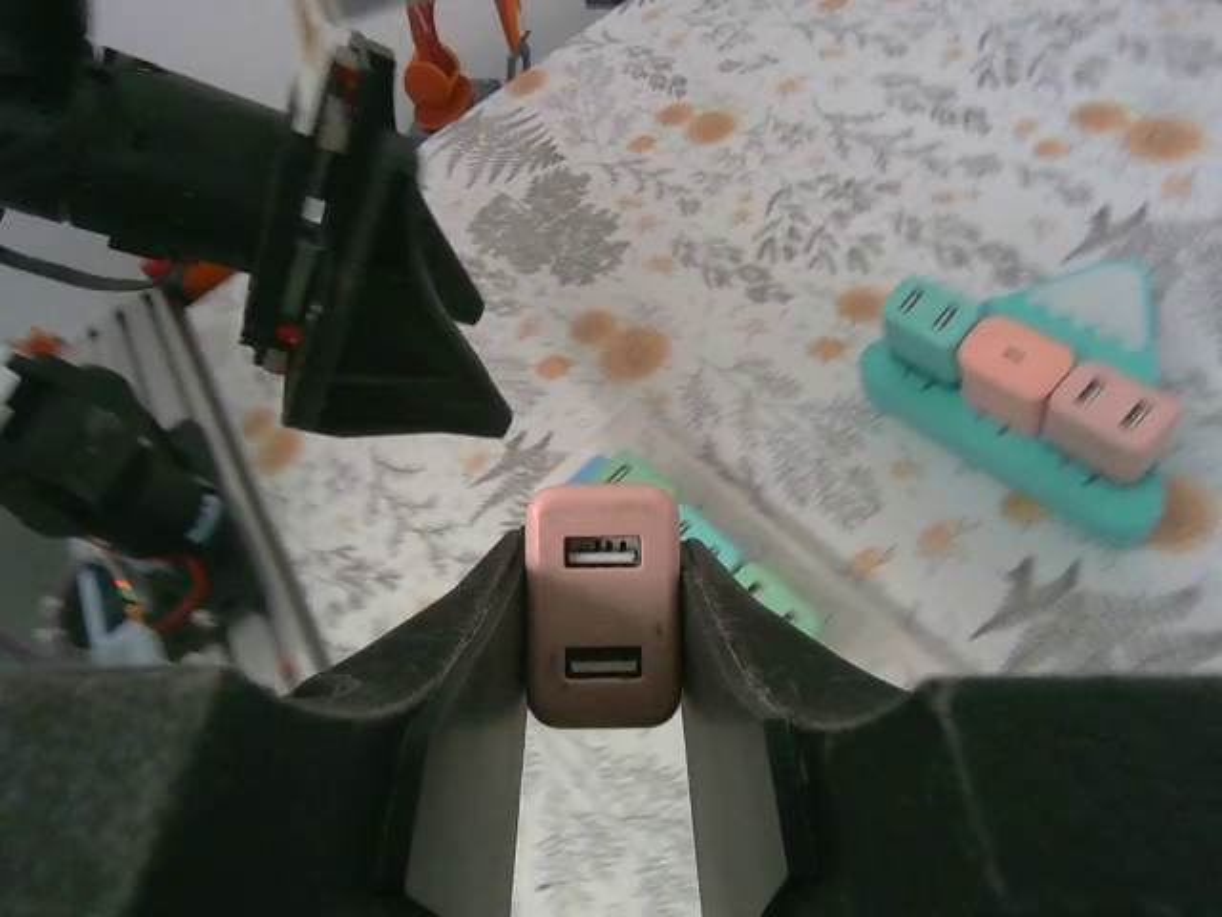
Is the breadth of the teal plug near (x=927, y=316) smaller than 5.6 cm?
Yes
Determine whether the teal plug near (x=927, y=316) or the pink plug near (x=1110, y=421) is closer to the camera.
pink plug
